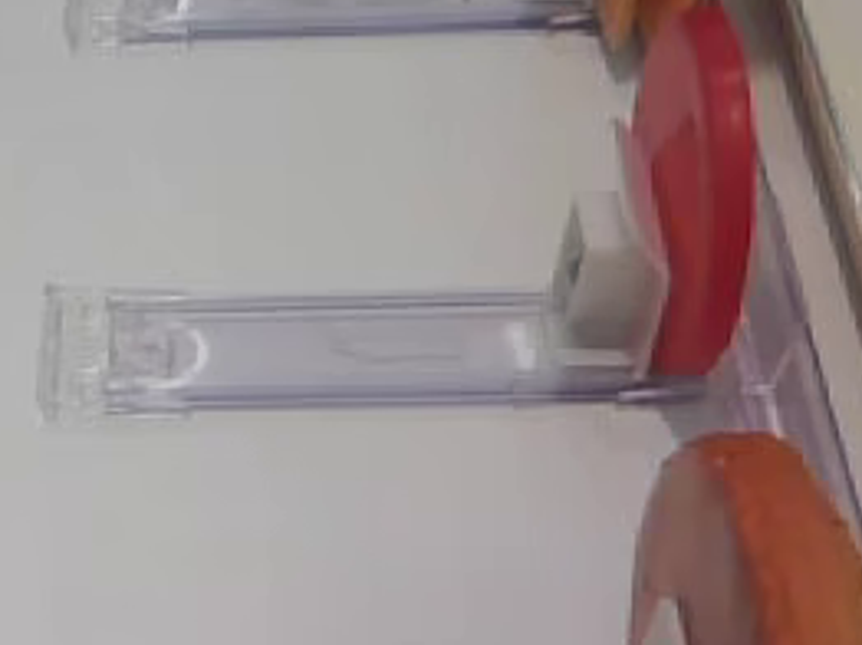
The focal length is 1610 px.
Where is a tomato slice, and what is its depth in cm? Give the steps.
Position in the image: (692, 189)
Endpoints: (678, 17), (710, 374)
Span in the image = √((710 - 678)² + (374 - 17)²) = 358 px
Physical span ≈ 8.2 cm
Distance from the camera = focal length · physical span / span in the image = 1610 · 8.2 / 358 = 36.9 cm
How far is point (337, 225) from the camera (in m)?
0.444
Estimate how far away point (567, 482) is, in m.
0.387
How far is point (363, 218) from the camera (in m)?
0.445
